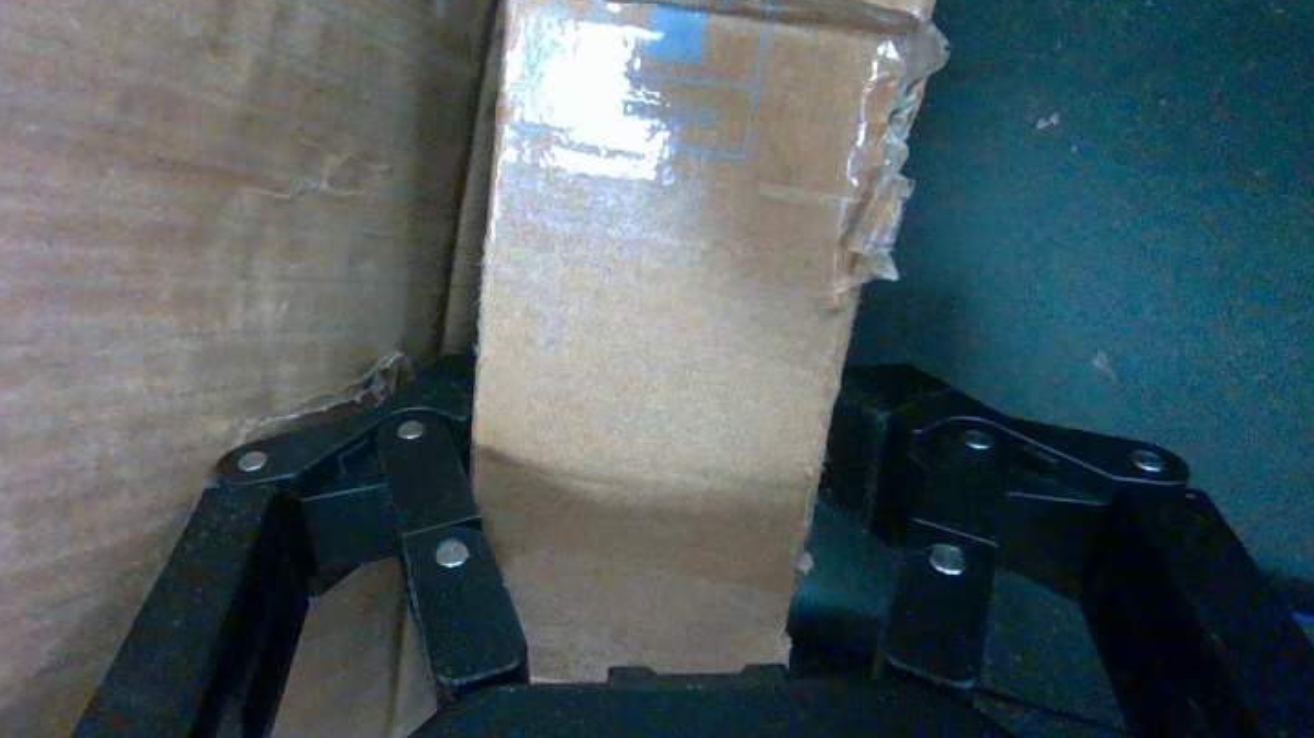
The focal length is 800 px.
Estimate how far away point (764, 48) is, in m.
0.11
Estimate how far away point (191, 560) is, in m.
0.09
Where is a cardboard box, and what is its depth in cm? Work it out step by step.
Pixel: (725, 48)
Edges: (486, 245), (868, 277)
Apparent span = √((868 − 486)² + (277 − 245)²) = 383 px
True span ≈ 5.4 cm
Distance = focal length × true span / apparent span = 800 × 5.4 / 383 = 11.3 cm
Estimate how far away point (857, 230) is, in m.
0.11
